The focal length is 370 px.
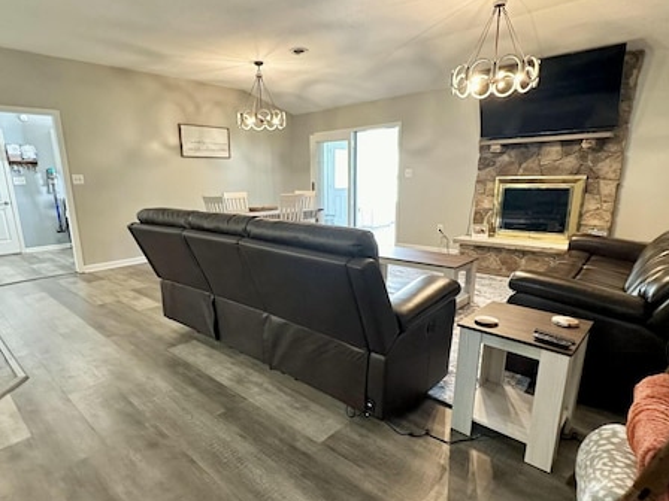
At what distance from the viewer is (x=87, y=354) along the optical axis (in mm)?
2521

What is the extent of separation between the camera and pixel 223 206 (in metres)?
5.19

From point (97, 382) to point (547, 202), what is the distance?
4986 mm

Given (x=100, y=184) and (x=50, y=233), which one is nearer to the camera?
(x=100, y=184)

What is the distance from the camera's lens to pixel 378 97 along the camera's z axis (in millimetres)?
6110

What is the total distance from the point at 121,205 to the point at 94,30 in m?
2.24

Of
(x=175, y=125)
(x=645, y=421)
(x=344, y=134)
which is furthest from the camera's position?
(x=344, y=134)

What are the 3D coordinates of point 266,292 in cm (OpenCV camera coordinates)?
(-40, 25, 209)

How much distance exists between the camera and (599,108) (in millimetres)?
4261

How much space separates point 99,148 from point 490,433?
5.48 m

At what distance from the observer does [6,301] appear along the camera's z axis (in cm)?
362

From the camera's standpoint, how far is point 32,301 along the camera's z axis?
3.62 metres

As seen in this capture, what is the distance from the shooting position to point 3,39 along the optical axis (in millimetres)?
3807

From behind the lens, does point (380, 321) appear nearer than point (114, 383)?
Yes

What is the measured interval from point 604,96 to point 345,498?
15.6 ft

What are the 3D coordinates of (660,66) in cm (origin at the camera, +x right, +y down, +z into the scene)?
(327, -184, 408)

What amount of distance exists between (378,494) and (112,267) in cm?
505

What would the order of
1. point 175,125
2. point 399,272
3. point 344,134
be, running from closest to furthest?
point 399,272 < point 175,125 < point 344,134

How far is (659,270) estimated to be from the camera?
216cm

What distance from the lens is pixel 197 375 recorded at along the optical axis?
7.50 ft

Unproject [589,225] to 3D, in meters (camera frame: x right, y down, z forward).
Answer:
(2.94, -0.27, 4.55)

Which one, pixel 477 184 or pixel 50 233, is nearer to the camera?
pixel 477 184

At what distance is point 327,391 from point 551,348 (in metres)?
1.08
